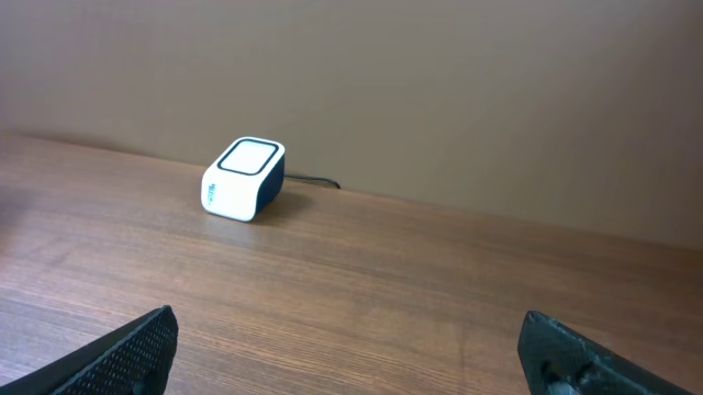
lateral move to align with the white barcode scanner ... left 14.9 centimetres
the white barcode scanner depth along approach from the gripper tips ... 38.7 centimetres
